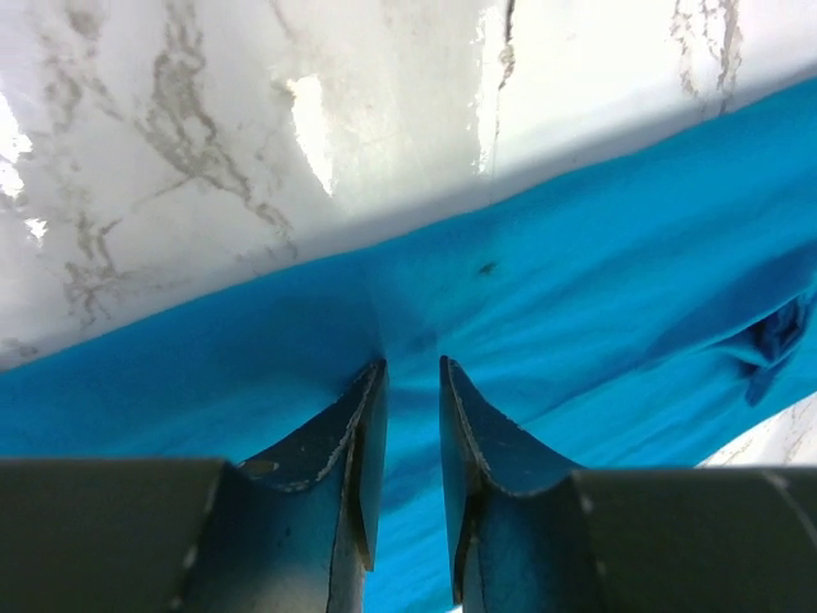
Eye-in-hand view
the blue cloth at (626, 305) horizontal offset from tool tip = 0.078 m to the right
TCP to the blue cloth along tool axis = 0.034 m
